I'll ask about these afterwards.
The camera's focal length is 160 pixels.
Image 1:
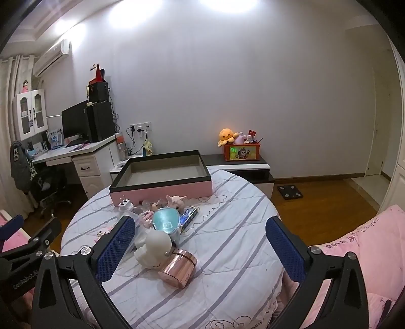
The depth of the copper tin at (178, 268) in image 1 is 0.19 m.
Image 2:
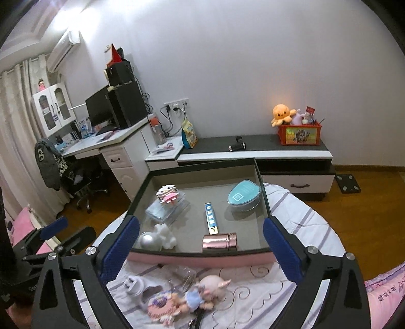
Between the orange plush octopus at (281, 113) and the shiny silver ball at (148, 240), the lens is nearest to the shiny silver ball.
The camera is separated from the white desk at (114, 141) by 1.03 m.
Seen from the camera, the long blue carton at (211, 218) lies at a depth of 0.28 m.
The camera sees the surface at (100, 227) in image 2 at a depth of 1.27 m.
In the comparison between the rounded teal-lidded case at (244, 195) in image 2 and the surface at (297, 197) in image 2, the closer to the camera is the rounded teal-lidded case at (244, 195) in image 2.
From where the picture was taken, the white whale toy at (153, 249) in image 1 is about 0.21 m away.
